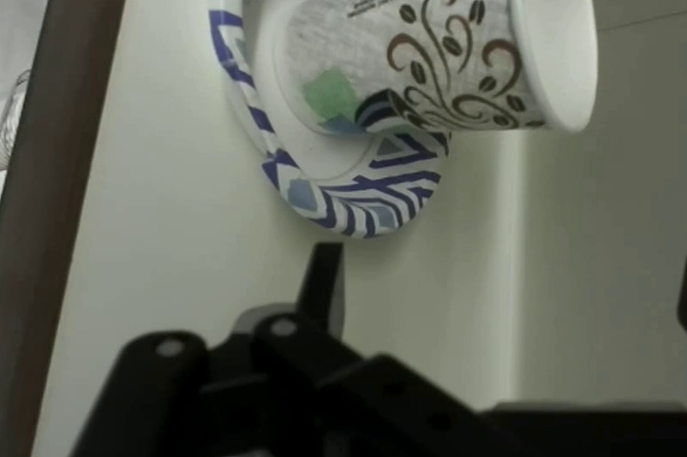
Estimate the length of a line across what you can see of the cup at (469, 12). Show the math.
Real size ≈ 12.6 cm
Opposite edges: (292, 15), (592, 10)
Size in the image = √((592 − 292)² + (15 − 10)²) = 300 px
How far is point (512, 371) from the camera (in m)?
0.434
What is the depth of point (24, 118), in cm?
23.0
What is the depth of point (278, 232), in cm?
25.9
